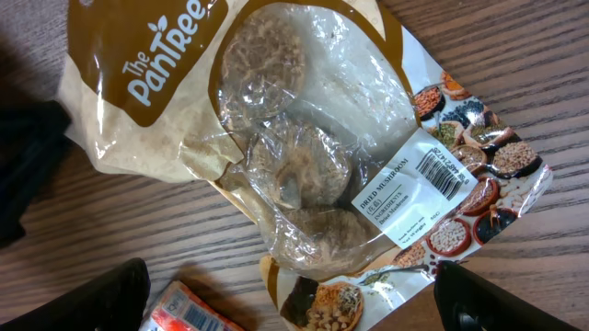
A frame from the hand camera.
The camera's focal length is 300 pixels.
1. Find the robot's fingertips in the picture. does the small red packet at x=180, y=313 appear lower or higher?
lower
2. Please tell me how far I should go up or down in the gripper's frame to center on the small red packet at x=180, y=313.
down 0.101 meters
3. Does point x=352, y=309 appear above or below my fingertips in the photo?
below
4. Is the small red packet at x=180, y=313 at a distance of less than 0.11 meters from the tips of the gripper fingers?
nope
